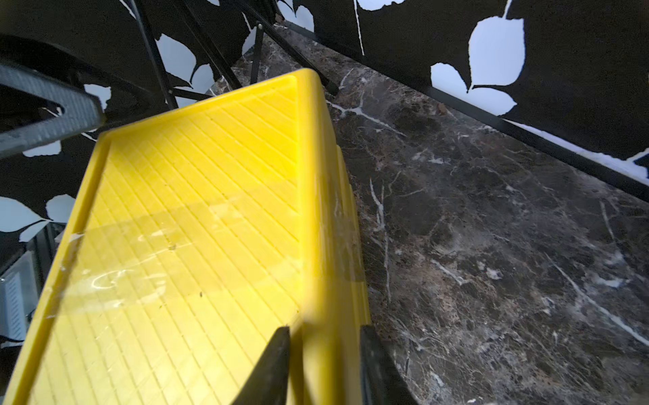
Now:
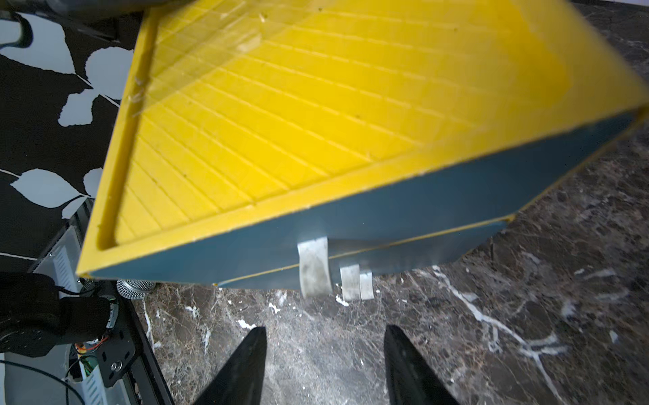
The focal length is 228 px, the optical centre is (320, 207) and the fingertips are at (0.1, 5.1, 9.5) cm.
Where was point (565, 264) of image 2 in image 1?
[462, 391]
